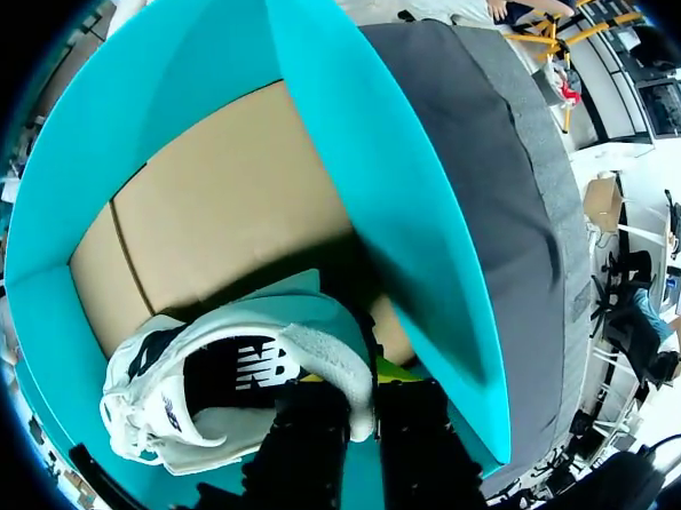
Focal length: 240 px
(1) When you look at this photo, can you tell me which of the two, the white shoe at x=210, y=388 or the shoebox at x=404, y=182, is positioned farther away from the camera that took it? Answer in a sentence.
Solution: In this photo, of the white shoe at x=210, y=388 and the shoebox at x=404, y=182, the more distant one is the white shoe.
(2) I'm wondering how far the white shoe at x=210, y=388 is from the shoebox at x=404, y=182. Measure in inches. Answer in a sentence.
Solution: The shoebox at x=404, y=182 and the white shoe at x=210, y=388 sit about 6.3 inches from each other.
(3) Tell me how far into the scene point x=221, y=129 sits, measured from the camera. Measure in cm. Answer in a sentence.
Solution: Along the camera's viewing axis, point x=221, y=129 is 16.4 centimetres out.
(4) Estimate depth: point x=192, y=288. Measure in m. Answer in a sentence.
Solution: In camera coordinates, point x=192, y=288 has a depth of 0.177 metres.
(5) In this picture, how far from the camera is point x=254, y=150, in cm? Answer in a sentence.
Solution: The camera is separated from point x=254, y=150 by 16.9 centimetres.
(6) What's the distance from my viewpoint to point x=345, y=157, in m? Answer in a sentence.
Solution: Point x=345, y=157 sits 0.113 metres from the camera.
